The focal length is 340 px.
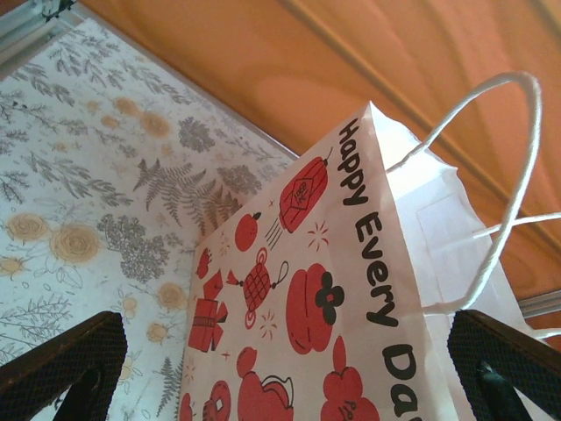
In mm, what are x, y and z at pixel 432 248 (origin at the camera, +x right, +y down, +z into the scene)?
(127, 33, 285)

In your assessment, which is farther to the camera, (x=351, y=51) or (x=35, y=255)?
(x=351, y=51)

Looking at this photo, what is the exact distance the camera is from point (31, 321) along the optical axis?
0.908 ft

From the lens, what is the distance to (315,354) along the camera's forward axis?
0.199 meters

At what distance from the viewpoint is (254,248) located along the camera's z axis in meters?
0.291

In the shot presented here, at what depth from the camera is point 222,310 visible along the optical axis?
305 millimetres

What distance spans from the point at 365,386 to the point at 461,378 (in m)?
0.087

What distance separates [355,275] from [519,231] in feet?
2.378

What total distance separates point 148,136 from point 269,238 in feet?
0.835

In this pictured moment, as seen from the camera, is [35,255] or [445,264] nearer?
[445,264]

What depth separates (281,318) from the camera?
235mm

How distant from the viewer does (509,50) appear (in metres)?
0.476

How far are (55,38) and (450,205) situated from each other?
1.622ft

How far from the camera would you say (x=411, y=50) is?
1.621 ft

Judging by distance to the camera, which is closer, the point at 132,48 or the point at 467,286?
the point at 467,286

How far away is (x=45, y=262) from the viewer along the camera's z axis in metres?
0.302

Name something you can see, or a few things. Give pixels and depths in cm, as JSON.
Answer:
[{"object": "bag", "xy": [333, 298], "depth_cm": 20.1}]

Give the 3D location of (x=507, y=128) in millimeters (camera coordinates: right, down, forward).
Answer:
(379, -136, 565)
